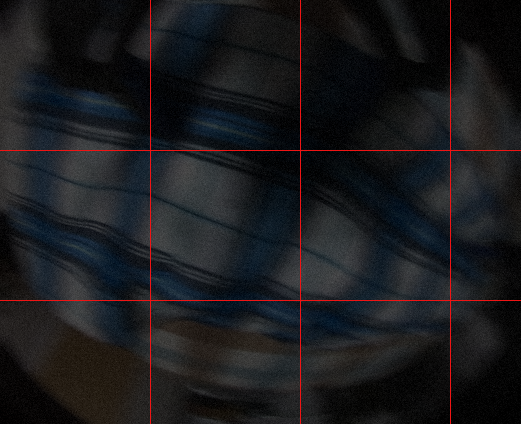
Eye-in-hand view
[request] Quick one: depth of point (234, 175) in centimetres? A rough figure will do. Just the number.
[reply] 10
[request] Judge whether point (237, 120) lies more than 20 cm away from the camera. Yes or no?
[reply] no
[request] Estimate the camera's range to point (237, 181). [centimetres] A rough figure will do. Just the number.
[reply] 10
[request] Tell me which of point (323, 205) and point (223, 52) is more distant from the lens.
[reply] point (323, 205)
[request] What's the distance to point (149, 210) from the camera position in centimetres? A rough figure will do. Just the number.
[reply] 10
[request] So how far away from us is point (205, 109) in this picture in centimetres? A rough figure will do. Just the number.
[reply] 10
